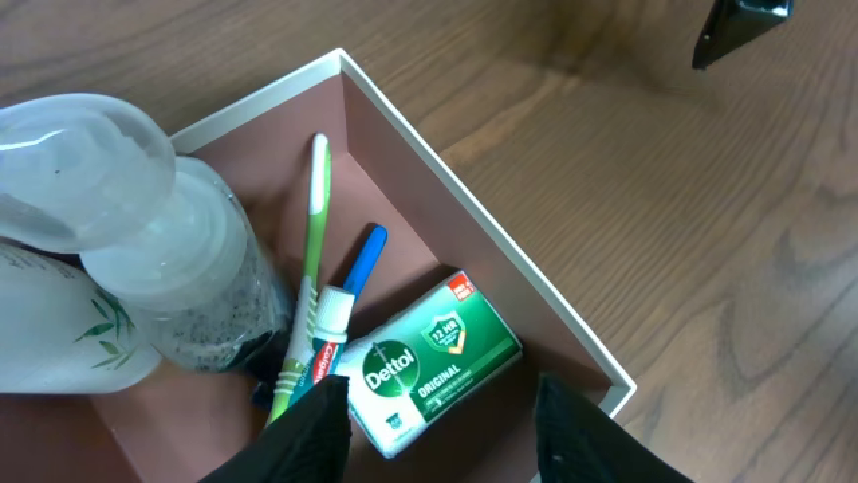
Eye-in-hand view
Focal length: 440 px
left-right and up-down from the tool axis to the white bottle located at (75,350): 115 mm to the left and 21 mm down
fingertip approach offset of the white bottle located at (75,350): 39 mm
